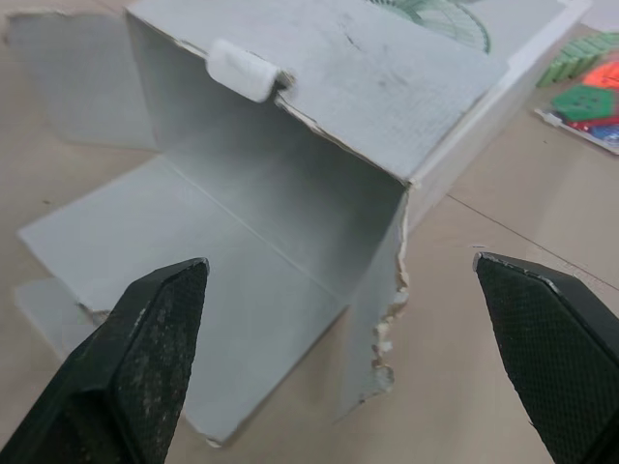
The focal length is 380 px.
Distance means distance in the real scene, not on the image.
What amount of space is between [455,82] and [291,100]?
0.07 metres

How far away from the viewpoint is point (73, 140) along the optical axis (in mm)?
226

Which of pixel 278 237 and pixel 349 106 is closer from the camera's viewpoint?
pixel 349 106

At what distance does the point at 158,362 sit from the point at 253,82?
0.10 meters

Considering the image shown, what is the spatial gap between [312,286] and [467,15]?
168mm

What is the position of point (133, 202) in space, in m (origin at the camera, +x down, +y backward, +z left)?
(-0.016, -0.207, 0.096)

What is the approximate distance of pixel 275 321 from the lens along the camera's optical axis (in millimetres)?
175

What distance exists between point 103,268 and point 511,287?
174mm

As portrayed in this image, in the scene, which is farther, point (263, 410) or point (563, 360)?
point (263, 410)

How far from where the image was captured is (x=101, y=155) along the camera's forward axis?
8.87 inches

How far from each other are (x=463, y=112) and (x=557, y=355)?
10.2 centimetres

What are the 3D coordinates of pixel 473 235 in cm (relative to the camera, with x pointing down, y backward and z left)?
(0.2, -22.0, -9.5)

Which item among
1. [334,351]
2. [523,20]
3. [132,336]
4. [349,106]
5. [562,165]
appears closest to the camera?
[132,336]

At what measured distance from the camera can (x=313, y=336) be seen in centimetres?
17.3

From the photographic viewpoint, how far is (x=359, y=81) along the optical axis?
0.475 feet

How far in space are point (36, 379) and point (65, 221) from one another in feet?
0.26

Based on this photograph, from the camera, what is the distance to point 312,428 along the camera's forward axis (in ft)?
0.49

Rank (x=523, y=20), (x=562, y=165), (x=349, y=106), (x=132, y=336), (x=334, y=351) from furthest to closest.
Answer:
(x=562, y=165) → (x=523, y=20) → (x=334, y=351) → (x=349, y=106) → (x=132, y=336)

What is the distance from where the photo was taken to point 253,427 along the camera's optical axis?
0.488 feet

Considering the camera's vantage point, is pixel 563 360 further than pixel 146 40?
No

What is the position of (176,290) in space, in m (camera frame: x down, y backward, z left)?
(0.012, -0.079, 0.028)

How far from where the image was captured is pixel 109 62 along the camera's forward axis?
18.2 centimetres

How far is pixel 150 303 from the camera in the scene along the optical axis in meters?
0.07
